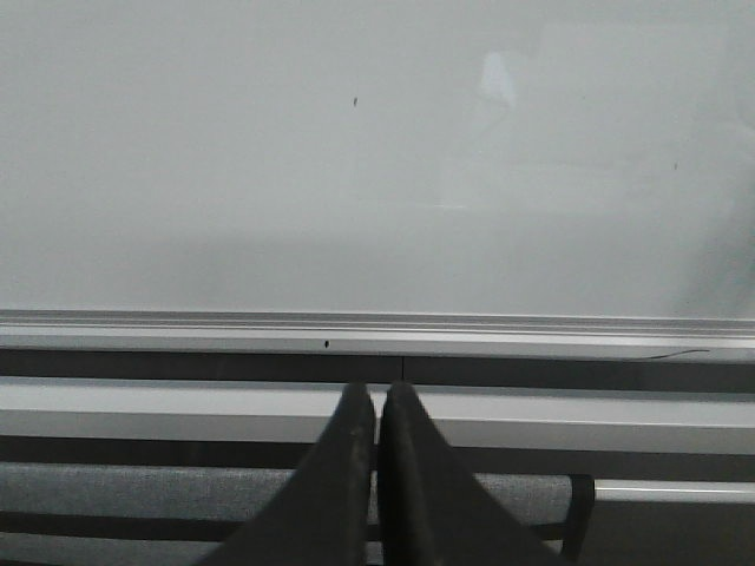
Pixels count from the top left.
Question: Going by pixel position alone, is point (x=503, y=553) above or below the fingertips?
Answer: below

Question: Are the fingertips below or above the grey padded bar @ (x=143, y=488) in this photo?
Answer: above

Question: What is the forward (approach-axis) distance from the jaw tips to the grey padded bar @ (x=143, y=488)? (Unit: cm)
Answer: 11.2

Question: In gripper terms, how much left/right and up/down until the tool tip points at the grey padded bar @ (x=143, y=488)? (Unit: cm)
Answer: left by 10.2; down by 11.4

